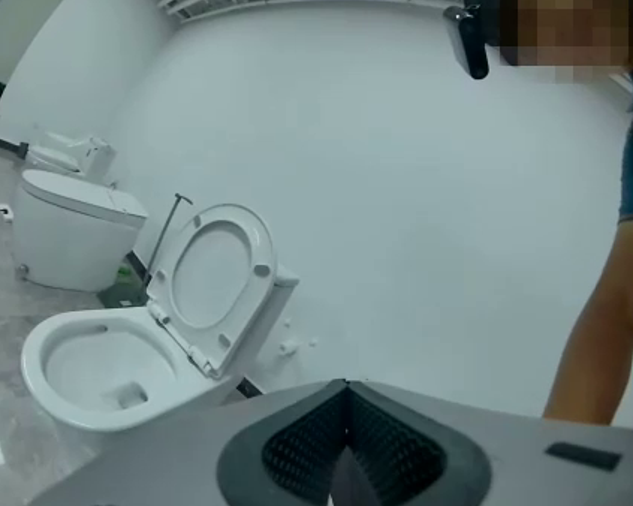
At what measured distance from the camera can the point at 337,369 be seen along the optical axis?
0.899 m

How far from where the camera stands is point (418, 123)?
0.941m

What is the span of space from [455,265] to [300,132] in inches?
40.70

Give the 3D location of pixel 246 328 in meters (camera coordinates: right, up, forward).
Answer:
(-0.182, -0.190, 0.550)

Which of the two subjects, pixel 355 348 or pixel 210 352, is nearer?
pixel 210 352

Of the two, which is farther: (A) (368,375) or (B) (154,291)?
(A) (368,375)

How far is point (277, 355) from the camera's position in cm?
101.0

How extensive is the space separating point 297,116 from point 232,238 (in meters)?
0.955

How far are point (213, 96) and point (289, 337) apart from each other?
1.865 m

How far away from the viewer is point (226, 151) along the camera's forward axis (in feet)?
4.438

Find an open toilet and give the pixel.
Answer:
(120, 352)

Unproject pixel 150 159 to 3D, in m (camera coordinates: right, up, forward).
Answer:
(-1.464, 0.833, 1.723)

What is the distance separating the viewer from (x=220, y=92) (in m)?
1.540

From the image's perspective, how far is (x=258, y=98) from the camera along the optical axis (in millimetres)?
1362

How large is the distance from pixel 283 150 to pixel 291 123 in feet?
0.600

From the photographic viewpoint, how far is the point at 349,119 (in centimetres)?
108.1

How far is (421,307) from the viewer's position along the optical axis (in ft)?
2.694

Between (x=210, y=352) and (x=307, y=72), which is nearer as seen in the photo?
(x=210, y=352)
